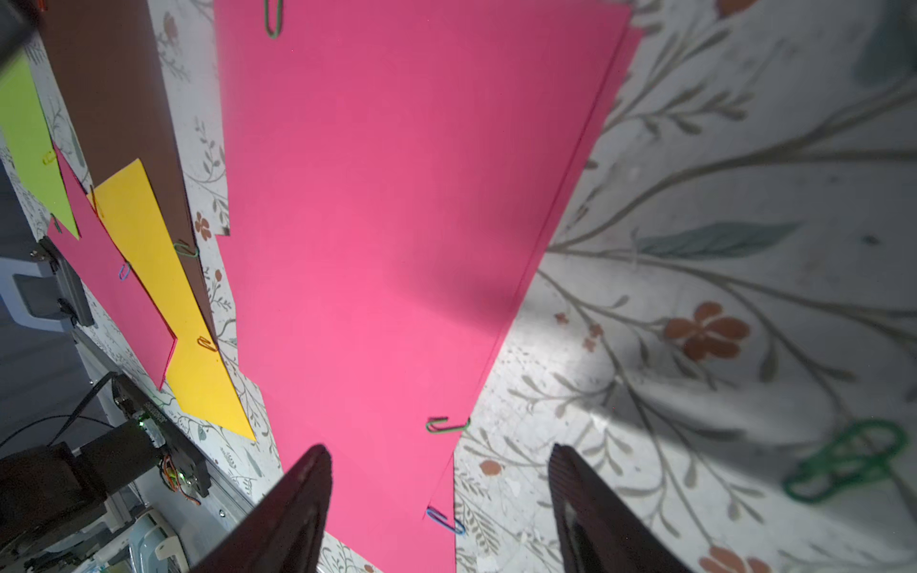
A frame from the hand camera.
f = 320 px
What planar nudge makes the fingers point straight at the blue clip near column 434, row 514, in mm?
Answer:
6 left / 86 down
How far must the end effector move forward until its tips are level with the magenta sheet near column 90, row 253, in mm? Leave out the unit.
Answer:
232
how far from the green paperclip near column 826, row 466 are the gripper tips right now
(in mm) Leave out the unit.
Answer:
94
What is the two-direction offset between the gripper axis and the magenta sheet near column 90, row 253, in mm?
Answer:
355 left / 32 down
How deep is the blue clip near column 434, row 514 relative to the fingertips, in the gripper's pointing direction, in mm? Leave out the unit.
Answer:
35
